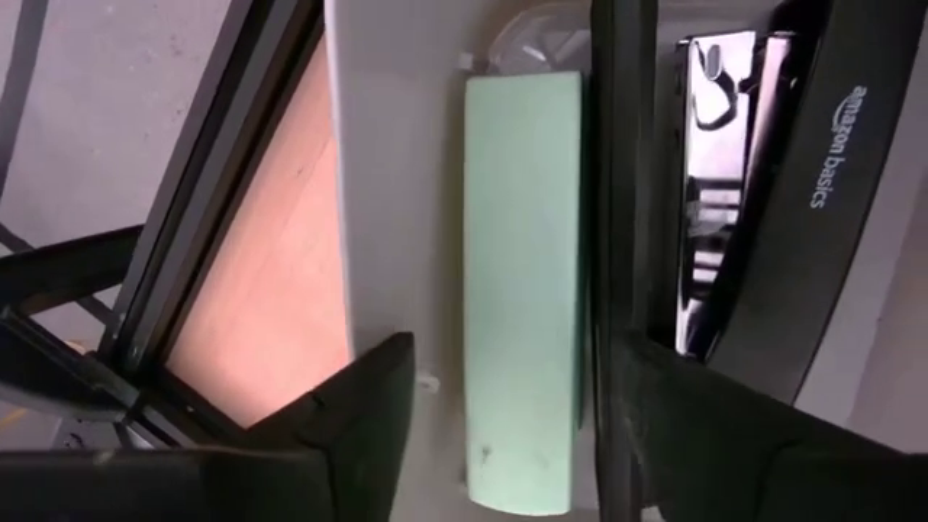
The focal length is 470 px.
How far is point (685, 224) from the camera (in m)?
0.111
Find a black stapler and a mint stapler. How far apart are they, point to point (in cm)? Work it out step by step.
Black stapler: at (754, 218), depth ≈ 10.7 cm
Mint stapler: at (522, 276), depth ≈ 10.9 cm
Offset in the image plane ≈ 5.5 cm
Depth offset = 10.9 - 10.7 = 0.2 cm
Straight-line distance = √(offset in the image plane² + depth offset²) = √(5.5² + 0.2²) = 5.5 cm
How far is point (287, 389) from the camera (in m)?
0.208
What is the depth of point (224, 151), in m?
0.159
